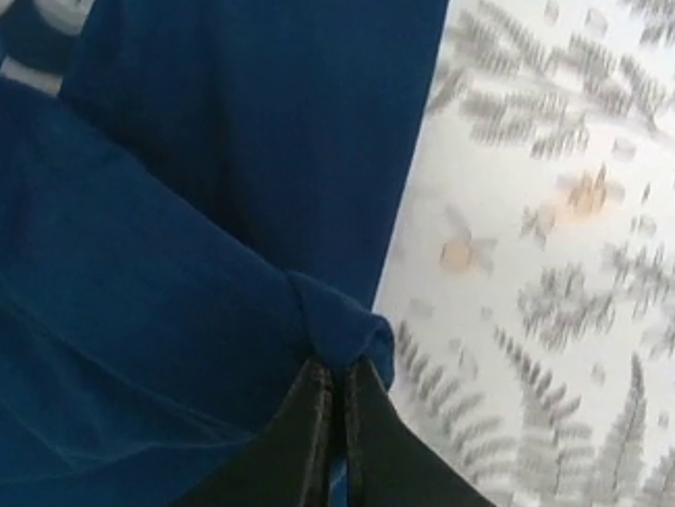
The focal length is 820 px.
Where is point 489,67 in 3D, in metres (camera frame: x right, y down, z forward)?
(0.043, -0.053, 0.233)

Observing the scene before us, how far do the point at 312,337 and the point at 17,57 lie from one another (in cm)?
14.0

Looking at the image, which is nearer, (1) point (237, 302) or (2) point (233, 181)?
(1) point (237, 302)

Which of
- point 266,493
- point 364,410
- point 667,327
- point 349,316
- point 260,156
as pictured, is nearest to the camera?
point 266,493

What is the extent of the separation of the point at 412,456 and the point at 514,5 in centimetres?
16.9

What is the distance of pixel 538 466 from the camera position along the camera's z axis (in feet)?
0.817

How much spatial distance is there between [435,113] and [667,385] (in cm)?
10.9

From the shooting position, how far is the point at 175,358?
0.521 feet

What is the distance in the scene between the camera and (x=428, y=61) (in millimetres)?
224

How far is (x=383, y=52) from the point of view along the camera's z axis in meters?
0.221

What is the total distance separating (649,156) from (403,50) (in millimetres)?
79

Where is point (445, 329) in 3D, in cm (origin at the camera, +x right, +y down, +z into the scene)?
(3.2, 2.3, 24.3)

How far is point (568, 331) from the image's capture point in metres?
0.243

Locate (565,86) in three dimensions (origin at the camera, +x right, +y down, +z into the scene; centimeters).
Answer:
(6.6, -4.8, 23.4)

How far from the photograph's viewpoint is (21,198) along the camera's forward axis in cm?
17.1

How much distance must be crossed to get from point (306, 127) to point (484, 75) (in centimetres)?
5.5

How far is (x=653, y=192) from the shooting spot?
23.8cm

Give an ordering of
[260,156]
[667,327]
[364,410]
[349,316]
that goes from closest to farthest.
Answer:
1. [364,410]
2. [349,316]
3. [260,156]
4. [667,327]

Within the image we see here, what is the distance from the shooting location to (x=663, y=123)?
235 millimetres

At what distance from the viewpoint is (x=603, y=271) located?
0.790 feet

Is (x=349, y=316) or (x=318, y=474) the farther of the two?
(x=349, y=316)

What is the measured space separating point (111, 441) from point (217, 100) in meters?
0.095

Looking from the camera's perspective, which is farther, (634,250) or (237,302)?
(634,250)
